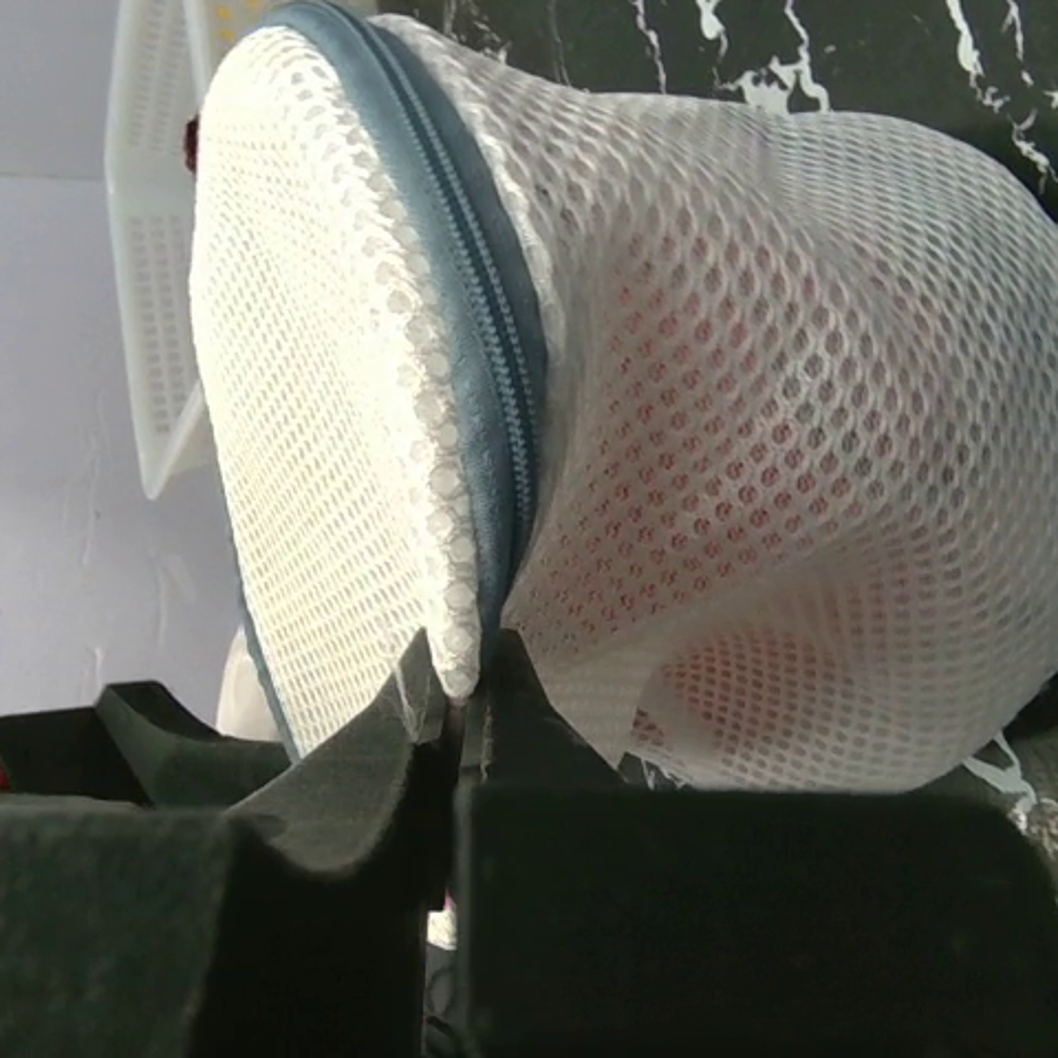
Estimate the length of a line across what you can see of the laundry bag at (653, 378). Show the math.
Real size ≈ 9.9 cm
Opposite edges: (624, 751), (675, 97)
Size in the image = √((675 − 624)² + (751 − 97)²) = 656 px
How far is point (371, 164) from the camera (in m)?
0.112
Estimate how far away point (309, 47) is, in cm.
12.3
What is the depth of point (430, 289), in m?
0.106
